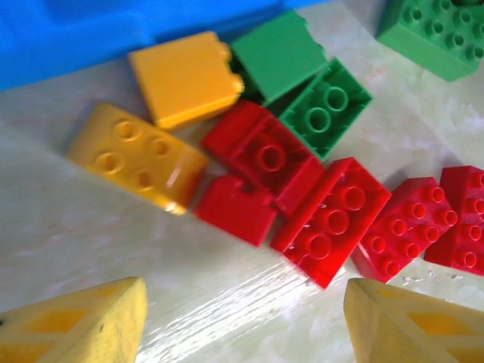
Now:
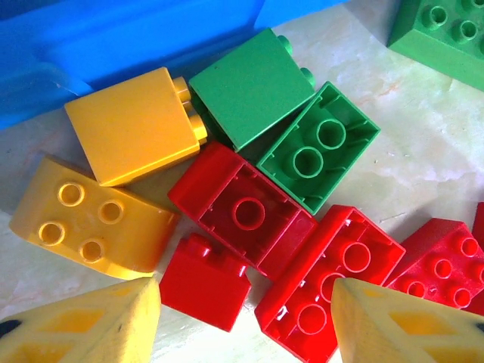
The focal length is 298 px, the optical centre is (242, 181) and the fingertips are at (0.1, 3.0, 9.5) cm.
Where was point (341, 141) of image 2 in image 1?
[344, 105]
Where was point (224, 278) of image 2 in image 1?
[254, 205]
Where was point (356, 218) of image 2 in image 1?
[355, 166]
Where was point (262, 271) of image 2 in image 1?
[282, 204]
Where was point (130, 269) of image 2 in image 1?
[172, 199]
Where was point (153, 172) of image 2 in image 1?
[195, 120]
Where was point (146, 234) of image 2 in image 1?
[186, 172]
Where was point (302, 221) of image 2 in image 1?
[313, 166]
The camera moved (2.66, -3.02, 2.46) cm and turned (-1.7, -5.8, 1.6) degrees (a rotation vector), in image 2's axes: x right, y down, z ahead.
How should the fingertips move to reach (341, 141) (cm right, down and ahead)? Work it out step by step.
Match in image 1: (344, 105)
Lens distortion: small
Corrected for the turn = (344, 105) rotated by (1.7, 5.8, -1.6) degrees = (378, 89)
Parallax in y = 89 − 141 = -52 px
Pixels from centre = 89 − 181 = -92 px
Depth = (focal length × move down − pixels from centre × move ahead) ÷ parallax = (298 × (-3.02) − (-92) × 2.46) ÷ (-52) = (-899.96 − (-226.32)) ÷ (-52) = -673.64 ÷ (-52) = 13.0 cm
Right of the camera = (x − centre x) × depth ÷ focal length = (341 − 242) × 13.0 ÷ 298 = 4.3 cm
Down from the camera = (y − centre y) × depth ÷ focal length = (141 − 181) × 13.0 ÷ 298 = -1.7 cm
Offset = (right, down, depth) − fingertips = (4.3, -1.7, 13.0) − (0.1, 3.0, 9.5) = (4.2, -4.7, 3.5) cm
Between the fingers? no
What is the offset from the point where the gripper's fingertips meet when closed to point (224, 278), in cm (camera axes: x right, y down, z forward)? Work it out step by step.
Match in image 1: (254, 205)
Lens distortion: small
Corrected for the turn = (254, 205) rotated by (1.7, 5.8, -1.6) degrees = (285, 196)
Parallax in y = 196 − 278 = -82 px
Pixels from centre = 196 − 181 = 15 px
Depth = (focal length × move down − pixels from centre × move ahead) ÷ parallax = (298 × (-3.02) − 15 × 2.46) ÷ (-82) = (-899.96 − 36.9) ÷ (-82) = -936.86 ÷ (-82) = 11.4 cm
Right of the camera = (x − centre x) × depth ÷ focal length = (224 − 242) × 11.4 ÷ 298 = -0.7 cm
Down from the camera = (y − centre y) × depth ÷ focal length = (278 − 181) × 11.4 ÷ 298 = 3.7 cm
Offset = (right, down, depth) − fingertips = (-0.7, 3.7, 11.4) − (0.1, 3.0, 9.5) = (-0.8, 0.7, 1.9) cm
Between the fingers? maybe
